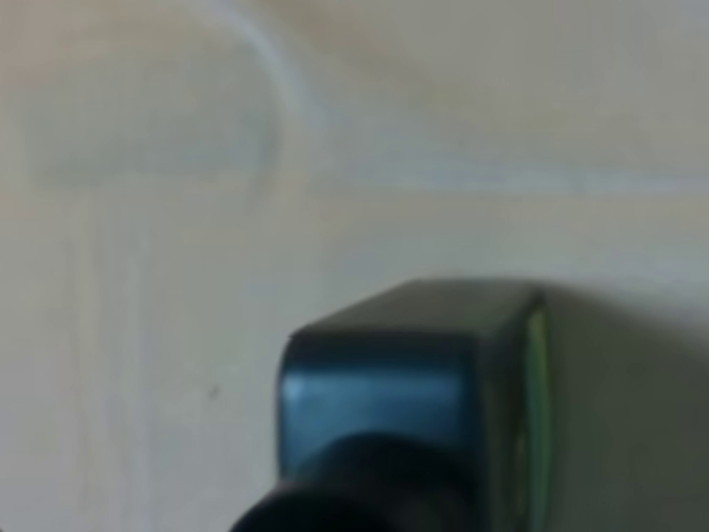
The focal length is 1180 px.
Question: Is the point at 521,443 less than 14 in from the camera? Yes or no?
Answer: Yes.

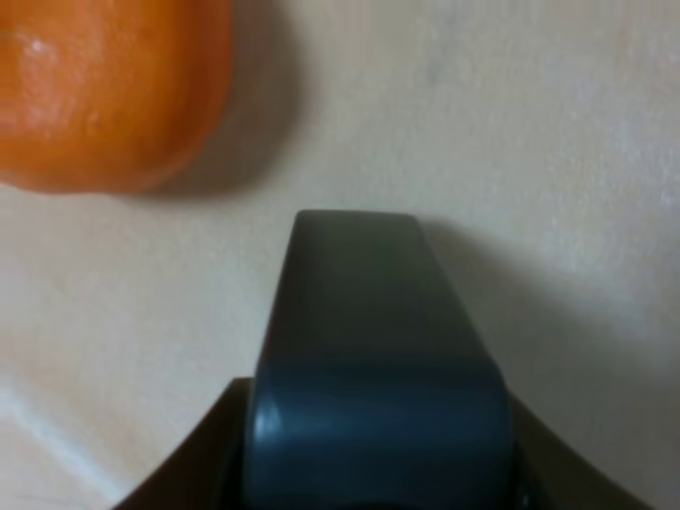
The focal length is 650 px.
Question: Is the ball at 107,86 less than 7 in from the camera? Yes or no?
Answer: Yes.

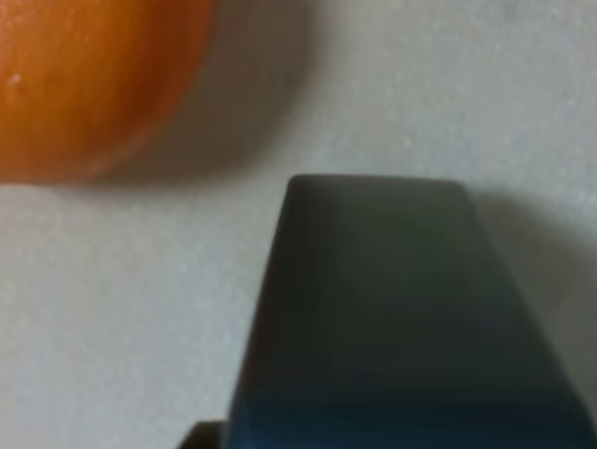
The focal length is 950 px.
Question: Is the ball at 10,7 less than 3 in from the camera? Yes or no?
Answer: No.

